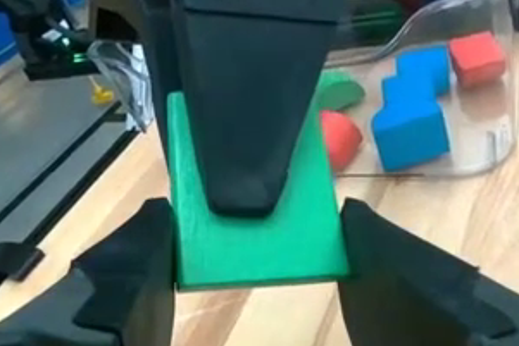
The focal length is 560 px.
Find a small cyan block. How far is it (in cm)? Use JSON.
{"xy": [409, 123], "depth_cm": 30.3}
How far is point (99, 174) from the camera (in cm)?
45.5
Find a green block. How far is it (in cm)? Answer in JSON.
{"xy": [280, 250], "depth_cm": 9.4}
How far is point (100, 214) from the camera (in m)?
0.40
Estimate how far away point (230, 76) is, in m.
0.10
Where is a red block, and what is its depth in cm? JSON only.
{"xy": [337, 124], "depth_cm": 34.1}
